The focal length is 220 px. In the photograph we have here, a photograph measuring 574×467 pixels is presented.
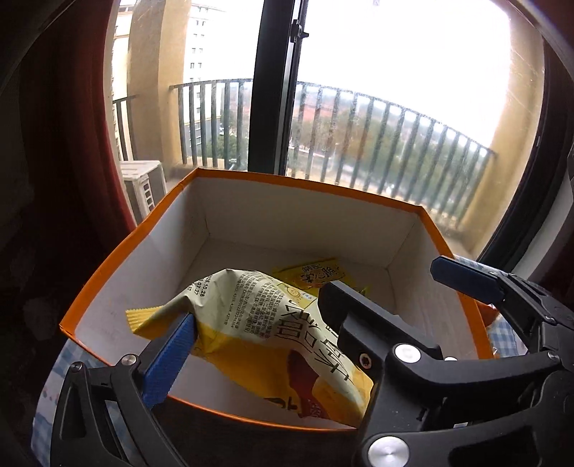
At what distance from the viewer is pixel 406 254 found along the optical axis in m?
0.262

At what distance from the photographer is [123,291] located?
14.0cm

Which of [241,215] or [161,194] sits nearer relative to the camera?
[241,215]

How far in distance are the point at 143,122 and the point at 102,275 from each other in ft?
8.012

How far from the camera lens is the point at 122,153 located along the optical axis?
5.708 ft

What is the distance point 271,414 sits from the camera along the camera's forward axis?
159mm

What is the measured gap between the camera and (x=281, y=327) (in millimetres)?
95

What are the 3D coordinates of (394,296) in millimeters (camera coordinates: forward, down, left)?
(270, 62, -141)

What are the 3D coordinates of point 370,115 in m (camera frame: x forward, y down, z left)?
(0.432, -0.323, -0.194)

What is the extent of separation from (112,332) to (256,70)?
50.4 cm

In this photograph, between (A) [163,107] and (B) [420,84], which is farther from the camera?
(A) [163,107]

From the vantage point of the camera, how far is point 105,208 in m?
0.435

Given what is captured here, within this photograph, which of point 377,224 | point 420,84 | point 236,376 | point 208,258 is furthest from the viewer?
point 420,84

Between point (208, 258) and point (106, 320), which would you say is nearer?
point (106, 320)

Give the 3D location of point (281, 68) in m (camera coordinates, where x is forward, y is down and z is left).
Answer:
(0.342, -0.375, 0.018)

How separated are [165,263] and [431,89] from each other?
624 mm

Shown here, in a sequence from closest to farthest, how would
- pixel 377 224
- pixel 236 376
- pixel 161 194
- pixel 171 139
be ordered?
1. pixel 236 376
2. pixel 377 224
3. pixel 161 194
4. pixel 171 139

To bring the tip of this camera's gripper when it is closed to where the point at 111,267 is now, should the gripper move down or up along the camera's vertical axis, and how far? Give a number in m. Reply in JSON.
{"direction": "up", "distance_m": 0.022}

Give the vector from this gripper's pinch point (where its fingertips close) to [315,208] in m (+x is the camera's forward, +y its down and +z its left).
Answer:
(0.128, -0.085, -0.030)

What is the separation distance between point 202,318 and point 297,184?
7.47 inches

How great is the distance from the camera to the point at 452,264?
0.381 ft

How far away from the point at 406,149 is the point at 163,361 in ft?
1.972

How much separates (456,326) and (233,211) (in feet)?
0.925

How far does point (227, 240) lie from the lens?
0.314 meters

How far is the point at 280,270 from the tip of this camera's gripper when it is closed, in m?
0.133

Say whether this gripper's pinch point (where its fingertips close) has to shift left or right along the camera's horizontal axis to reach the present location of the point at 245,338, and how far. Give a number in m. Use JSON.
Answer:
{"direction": "left", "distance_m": 0.021}

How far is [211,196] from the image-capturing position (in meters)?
0.266
